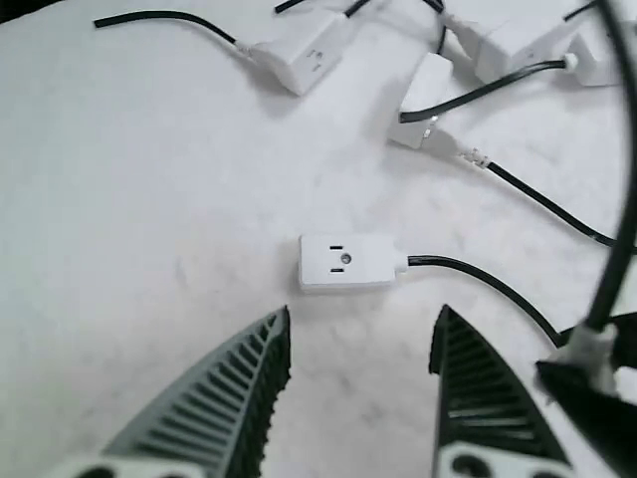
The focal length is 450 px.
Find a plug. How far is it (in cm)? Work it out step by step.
Pixel: (348, 261)
Opposite edges: (298, 264), (406, 261)
Size in the image = √((406 - 298)² + (264 - 261)²) = 108 px
Physical size ≈ 5.2 cm
Distance = focal length · physical size / size in the image = 450 · 5.2 / 108 = 21.7 cm
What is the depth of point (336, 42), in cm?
25.9
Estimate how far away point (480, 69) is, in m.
0.245
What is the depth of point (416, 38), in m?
0.261
